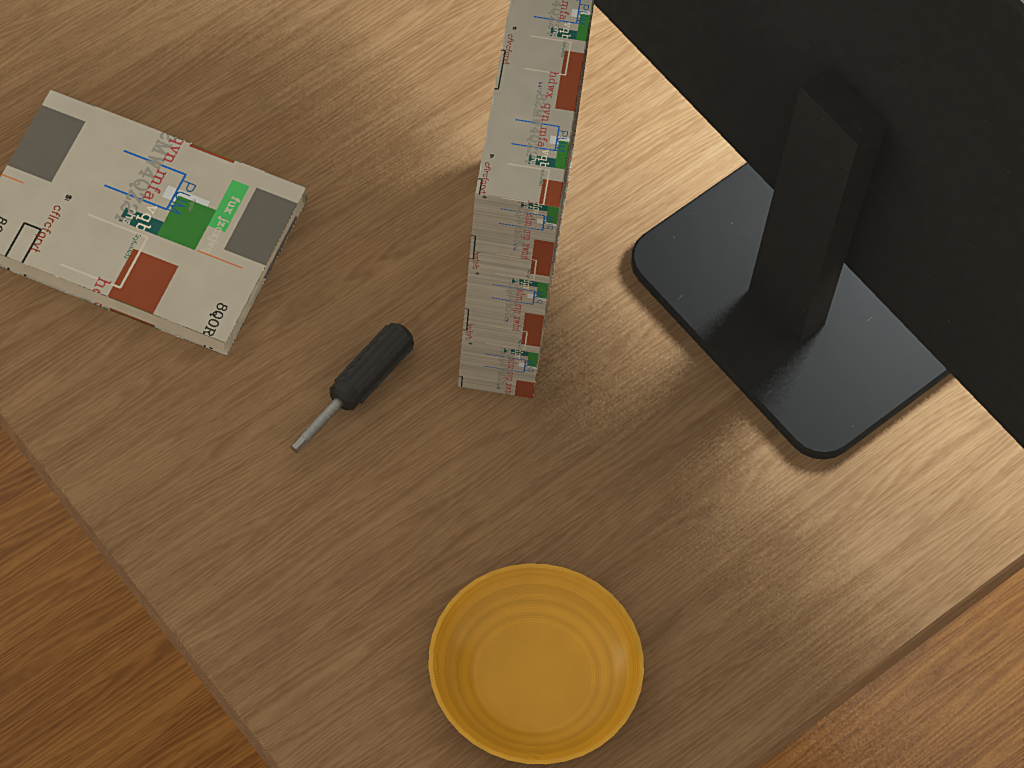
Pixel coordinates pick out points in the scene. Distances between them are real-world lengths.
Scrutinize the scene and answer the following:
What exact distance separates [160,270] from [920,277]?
0.539 m

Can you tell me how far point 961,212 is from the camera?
1969mm

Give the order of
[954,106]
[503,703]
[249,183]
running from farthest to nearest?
[249,183] > [503,703] > [954,106]

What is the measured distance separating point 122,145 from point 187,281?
4.84 inches

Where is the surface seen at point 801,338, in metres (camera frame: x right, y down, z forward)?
(0.206, -0.032, 2.206)

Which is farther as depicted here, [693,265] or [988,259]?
[693,265]

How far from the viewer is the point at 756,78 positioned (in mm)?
2092

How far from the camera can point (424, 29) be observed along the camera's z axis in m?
2.328

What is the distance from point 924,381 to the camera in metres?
2.203

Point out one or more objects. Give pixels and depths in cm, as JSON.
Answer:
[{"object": "bowl", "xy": [536, 663], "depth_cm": 209.3}, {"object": "book", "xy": [142, 221], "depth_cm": 221.4}]

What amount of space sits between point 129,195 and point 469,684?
1.448 ft

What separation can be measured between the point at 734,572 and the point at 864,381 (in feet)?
0.576

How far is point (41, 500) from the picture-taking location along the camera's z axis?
296.5 centimetres

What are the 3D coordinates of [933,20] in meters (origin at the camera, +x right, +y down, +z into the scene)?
(0.254, -0.219, 1.864)

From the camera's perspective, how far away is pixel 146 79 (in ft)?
7.524

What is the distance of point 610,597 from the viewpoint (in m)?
2.093

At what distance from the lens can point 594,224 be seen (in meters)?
2.258

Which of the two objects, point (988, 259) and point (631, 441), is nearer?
point (988, 259)
